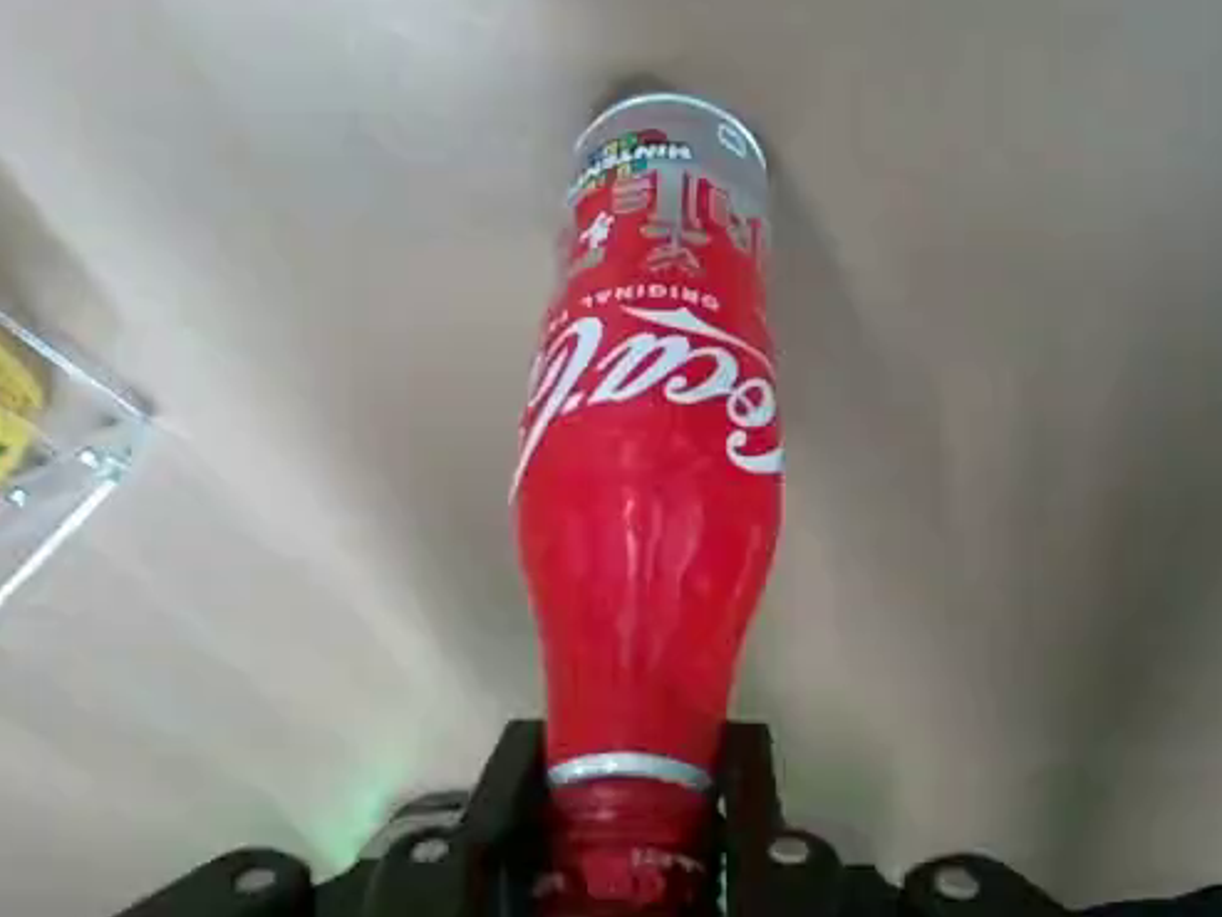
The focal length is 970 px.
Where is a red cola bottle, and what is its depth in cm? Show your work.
Location: (650, 447)
Endpoints: (516, 525), (779, 525)
Span in the image = 779 − 516 = 263 px
True span ≈ 4.6 cm
Distance = focal length × true span / span in the image = 970 × 4.6 / 263 = 17.0 cm
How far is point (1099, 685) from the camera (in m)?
0.454
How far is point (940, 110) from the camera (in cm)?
24.8
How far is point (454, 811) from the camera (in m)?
0.572
